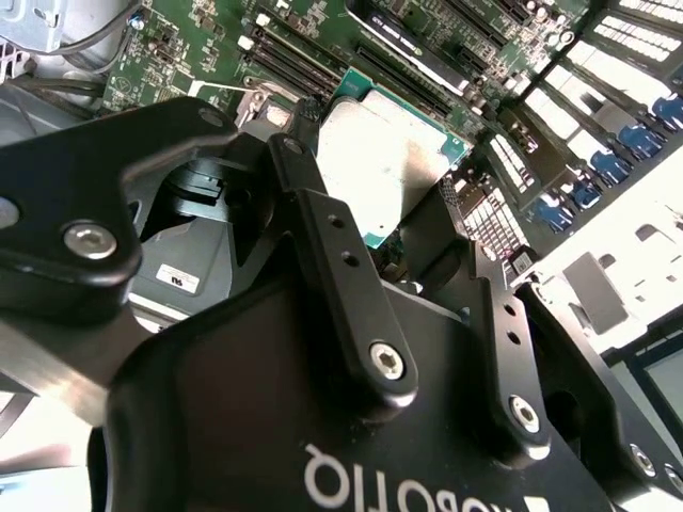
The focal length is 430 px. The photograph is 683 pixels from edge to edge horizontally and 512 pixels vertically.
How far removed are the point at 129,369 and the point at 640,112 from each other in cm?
28.7

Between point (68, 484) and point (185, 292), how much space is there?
24.3 centimetres

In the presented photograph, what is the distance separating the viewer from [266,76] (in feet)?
1.091

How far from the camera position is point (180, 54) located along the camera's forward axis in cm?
32.4

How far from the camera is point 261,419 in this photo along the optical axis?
0.061 metres

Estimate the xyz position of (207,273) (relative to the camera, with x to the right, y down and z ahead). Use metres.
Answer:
(-0.106, 0.015, 0.343)

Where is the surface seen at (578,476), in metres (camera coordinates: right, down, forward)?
(0.047, 0.044, 0.083)

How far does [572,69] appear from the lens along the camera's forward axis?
0.303 meters

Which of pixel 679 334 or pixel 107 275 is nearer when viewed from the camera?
pixel 107 275

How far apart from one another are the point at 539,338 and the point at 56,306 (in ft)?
0.385

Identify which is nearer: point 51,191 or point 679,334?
point 51,191

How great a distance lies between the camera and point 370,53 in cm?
31.9

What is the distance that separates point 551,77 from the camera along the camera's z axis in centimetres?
32.1

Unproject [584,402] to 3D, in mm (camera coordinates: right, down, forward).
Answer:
(62, 37, 105)

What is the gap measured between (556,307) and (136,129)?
12.2cm

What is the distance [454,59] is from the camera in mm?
323

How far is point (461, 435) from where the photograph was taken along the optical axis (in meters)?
0.075

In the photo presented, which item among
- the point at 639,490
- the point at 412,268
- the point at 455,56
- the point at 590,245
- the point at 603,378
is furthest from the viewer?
the point at 455,56

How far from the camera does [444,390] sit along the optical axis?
8.1 cm

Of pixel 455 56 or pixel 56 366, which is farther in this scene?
pixel 455 56

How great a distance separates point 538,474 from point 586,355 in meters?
0.047

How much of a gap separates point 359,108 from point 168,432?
0.356 feet

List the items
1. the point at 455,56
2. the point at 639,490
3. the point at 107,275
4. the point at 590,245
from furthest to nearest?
1. the point at 455,56
2. the point at 590,245
3. the point at 639,490
4. the point at 107,275
